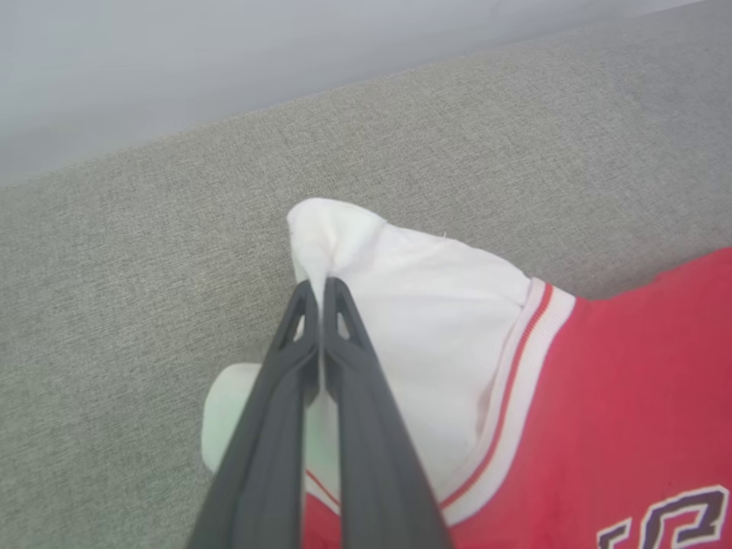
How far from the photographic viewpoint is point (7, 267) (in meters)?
0.176

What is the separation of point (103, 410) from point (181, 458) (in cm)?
4.1

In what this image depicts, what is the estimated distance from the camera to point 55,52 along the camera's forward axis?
260 mm

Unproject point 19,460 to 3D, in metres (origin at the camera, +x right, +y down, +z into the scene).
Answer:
(-0.146, 0.080, 0.145)

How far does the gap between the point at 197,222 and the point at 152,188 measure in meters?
0.037

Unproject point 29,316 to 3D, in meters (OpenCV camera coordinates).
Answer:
(-0.163, 0.021, 0.167)

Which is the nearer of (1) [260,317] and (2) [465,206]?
(1) [260,317]

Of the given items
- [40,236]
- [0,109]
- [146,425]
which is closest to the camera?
[146,425]

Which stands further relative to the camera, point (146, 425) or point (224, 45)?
point (224, 45)

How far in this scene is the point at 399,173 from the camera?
22.4cm

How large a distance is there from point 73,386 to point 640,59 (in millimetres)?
445

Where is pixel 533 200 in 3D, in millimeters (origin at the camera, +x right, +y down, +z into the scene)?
(99, -44, 226)

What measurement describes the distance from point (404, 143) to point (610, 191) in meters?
0.131

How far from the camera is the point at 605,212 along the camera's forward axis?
23.0 centimetres

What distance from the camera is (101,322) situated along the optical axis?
0.171 metres

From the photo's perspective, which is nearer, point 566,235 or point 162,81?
point 566,235

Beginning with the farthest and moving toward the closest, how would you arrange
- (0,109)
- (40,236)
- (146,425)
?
1. (0,109)
2. (40,236)
3. (146,425)

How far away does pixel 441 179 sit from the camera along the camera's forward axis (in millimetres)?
225

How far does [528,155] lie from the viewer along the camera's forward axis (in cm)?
24.1

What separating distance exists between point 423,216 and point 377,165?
0.143 feet

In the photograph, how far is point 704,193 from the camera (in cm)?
24.8

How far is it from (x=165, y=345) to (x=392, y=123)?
7.36 inches

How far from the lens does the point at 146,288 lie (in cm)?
17.9
